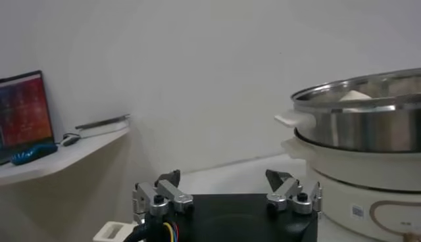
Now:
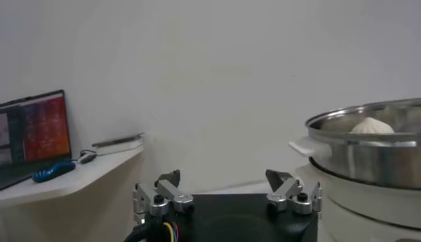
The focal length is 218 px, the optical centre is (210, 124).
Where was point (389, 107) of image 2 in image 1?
[372, 81]
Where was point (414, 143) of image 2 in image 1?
[393, 107]
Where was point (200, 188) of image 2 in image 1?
[189, 168]
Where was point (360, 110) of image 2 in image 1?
[344, 85]
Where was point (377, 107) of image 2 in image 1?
[360, 81]
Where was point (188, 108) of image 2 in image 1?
[174, 88]
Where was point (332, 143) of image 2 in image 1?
[316, 112]
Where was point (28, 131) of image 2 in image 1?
[5, 115]
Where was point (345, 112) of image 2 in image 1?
[330, 87]
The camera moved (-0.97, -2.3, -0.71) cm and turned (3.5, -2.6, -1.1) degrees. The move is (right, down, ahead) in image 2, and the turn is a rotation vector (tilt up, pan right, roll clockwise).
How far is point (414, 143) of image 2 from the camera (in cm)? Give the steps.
Same point in image 1: (393, 107)
Lens distortion: small
Without the rotation = (393, 107) rotated by (-3.5, 2.6, 1.1) degrees = (410, 124)
Parallax in y = 124 - 143 = -19 px
Pixels from centre = 124 - 124 = 0 px
Depth = (focal length * move down - pixels from centre * move ahead) / parallax = (218 * (-2.3) - 0 * (-0.71)) / (-19) = (-501.4 - 0) / (-19) = -501.4 / (-19) = 26.4 cm
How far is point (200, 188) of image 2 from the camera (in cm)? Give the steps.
Same point in image 1: (189, 168)
Lens distortion: small
Without the rotation = (189, 168) rotated by (-3.5, 2.6, 1.1) degrees = (198, 182)
Parallax in y = 182 - 188 = -6 px, too small to triangulate
Depth: about 75.8 cm
